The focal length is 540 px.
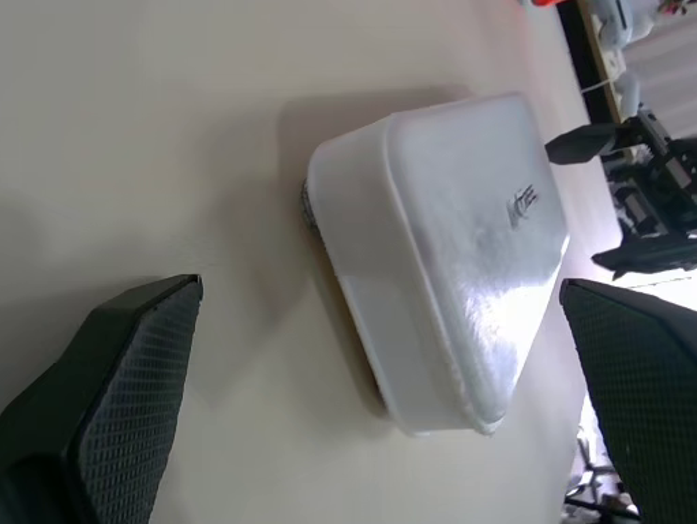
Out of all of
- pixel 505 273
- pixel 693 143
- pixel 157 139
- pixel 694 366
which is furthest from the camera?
pixel 693 143

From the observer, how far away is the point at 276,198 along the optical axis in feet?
0.416

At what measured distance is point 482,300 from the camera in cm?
13.4

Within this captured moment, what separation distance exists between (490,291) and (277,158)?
64 mm

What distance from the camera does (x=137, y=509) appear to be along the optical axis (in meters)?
0.072

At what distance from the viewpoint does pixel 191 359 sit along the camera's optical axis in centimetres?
9.8

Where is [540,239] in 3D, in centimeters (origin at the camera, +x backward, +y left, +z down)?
(-20.1, -7.2, -0.8)

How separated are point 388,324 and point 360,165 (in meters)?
0.038

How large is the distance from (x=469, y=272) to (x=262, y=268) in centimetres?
5.0

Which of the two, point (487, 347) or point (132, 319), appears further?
point (487, 347)

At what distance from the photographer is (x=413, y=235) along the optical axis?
0.115m

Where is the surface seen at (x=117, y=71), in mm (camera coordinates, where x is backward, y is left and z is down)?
(-97, 42, -35)

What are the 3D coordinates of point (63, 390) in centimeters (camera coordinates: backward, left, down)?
(-6.2, 3.3, 1.5)

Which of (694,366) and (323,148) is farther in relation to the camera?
(323,148)

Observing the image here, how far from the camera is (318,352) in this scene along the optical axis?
0.128m

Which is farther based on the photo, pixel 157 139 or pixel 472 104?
pixel 472 104

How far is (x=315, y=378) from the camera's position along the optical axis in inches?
4.94

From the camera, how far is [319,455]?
4.77 inches

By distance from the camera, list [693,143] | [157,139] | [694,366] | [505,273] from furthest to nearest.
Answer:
1. [693,143]
2. [505,273]
3. [157,139]
4. [694,366]

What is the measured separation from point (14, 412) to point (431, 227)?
8.4 cm

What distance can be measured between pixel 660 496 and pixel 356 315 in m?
0.074

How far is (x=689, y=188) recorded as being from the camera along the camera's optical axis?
32.9 cm

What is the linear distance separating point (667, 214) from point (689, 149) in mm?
42
